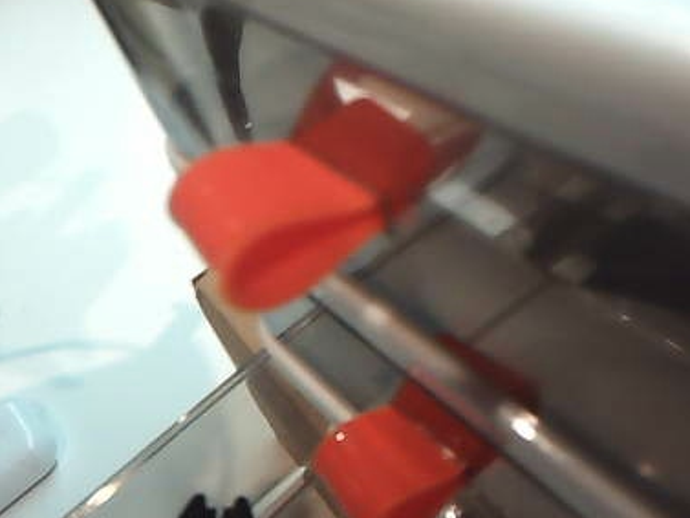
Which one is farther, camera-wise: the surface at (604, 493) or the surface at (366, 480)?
surface at (366, 480)
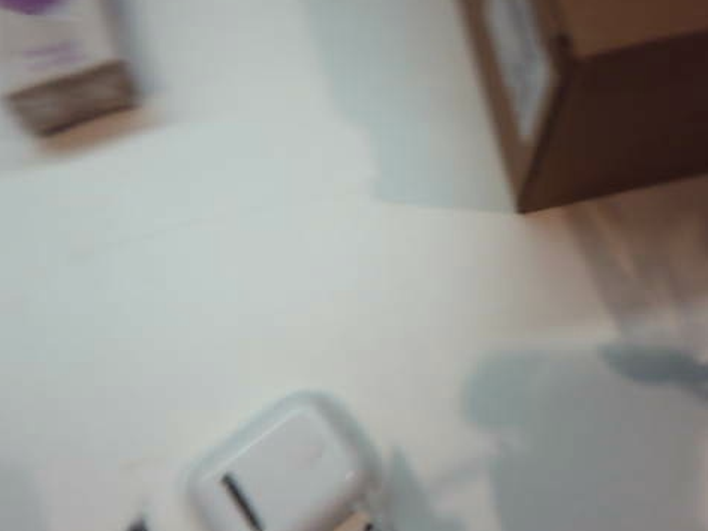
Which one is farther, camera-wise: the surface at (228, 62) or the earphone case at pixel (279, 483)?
surface at (228, 62)
